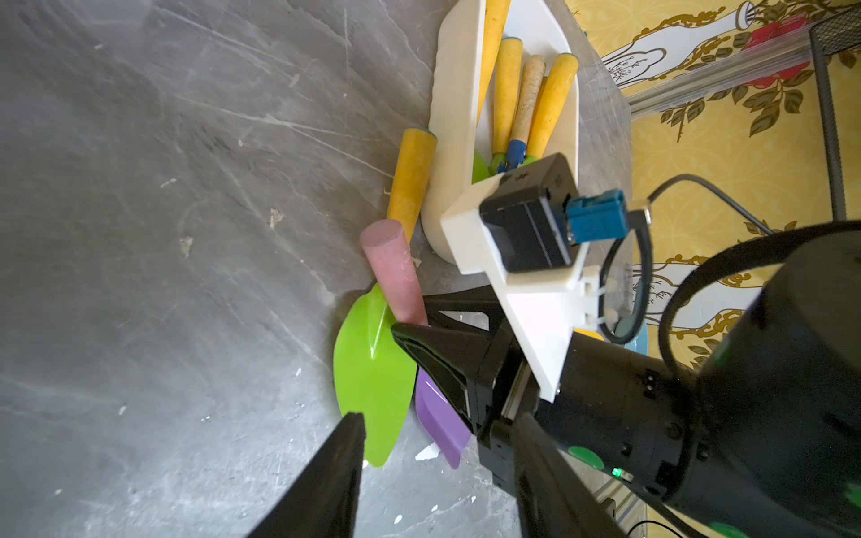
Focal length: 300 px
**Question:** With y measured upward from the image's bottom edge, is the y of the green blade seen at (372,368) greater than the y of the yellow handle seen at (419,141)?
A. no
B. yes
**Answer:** A. no

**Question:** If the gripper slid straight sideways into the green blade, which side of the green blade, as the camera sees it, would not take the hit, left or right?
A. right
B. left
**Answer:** B. left

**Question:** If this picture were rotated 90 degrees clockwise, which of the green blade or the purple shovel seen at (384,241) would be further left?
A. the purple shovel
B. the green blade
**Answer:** B. the green blade

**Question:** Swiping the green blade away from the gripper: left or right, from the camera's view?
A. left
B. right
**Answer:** A. left

